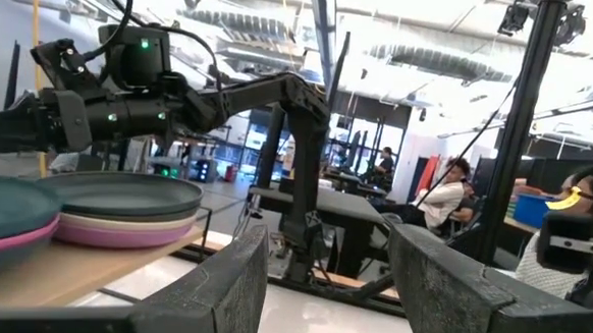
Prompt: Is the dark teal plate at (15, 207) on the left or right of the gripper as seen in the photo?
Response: left

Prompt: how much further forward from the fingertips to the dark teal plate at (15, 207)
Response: roughly 171 millimetres

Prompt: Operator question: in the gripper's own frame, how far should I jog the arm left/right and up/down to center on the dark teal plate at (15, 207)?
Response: 264 millimetres left / 62 millimetres down

